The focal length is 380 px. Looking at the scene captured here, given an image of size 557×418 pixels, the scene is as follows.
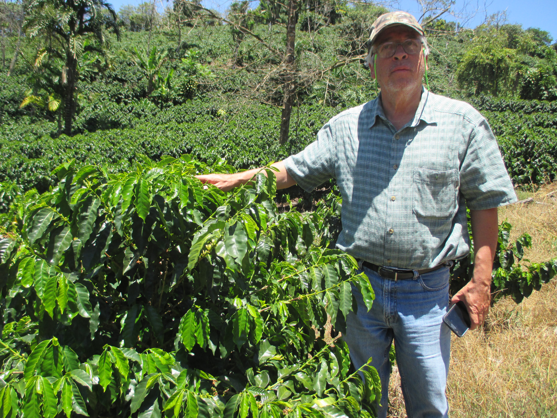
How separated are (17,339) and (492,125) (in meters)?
14.4

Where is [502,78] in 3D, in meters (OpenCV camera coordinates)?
(15.06, -8.78, 25.62)

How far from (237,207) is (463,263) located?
8.47ft

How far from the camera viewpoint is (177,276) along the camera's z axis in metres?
1.45

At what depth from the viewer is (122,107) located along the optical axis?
2408cm

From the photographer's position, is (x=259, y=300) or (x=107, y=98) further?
(x=107, y=98)

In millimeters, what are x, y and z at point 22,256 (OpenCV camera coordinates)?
(-862, 159, 1283)

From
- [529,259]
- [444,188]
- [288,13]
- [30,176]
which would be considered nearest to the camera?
[444,188]

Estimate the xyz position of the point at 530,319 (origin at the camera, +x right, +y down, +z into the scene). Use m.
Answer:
(2.36, 1.03, 3.56)

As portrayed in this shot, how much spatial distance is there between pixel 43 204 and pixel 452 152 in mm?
1664

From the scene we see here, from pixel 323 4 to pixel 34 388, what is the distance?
7981 mm

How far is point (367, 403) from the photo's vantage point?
176 centimetres

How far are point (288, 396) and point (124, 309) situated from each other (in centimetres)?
76

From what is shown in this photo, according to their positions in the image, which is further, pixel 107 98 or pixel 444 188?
pixel 107 98

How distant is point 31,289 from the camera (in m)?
1.34

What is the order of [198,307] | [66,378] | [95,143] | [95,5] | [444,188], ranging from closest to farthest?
[66,378], [198,307], [444,188], [95,143], [95,5]

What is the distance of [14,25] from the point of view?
132 ft

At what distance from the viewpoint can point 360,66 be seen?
820cm

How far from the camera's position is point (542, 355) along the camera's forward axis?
118 inches

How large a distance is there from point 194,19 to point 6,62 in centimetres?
3983

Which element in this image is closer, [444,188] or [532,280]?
[444,188]

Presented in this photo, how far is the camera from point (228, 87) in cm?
880

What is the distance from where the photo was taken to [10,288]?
1382mm
